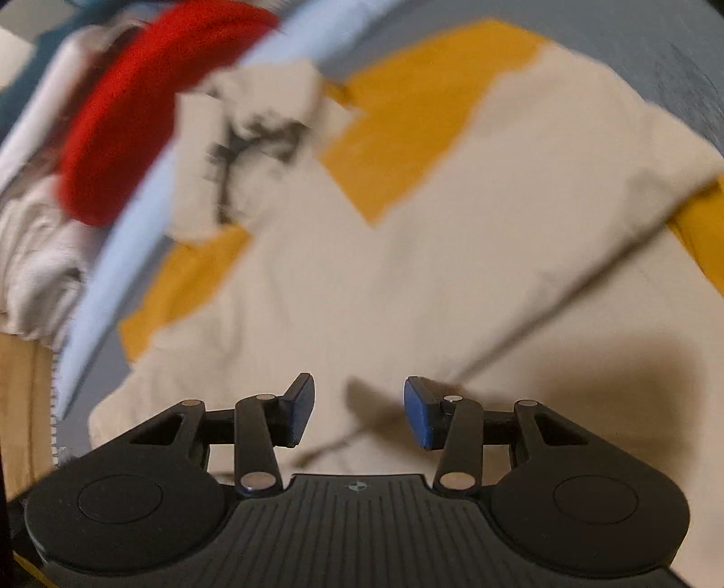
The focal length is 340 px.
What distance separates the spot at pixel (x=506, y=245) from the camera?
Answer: 0.169 m.
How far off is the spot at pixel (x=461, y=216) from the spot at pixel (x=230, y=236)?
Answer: 0.211 m.
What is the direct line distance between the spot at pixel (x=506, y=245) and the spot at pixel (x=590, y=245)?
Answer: 0.047 m.
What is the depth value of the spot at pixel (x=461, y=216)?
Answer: 0.190 m.
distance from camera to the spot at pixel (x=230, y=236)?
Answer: 0.297 m.
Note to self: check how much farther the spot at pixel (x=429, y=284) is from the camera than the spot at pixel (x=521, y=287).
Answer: 0.032 m.
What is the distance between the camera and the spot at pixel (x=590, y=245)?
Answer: 0.141 m.
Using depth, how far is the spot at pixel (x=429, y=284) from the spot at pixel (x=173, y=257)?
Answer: 0.352 m.
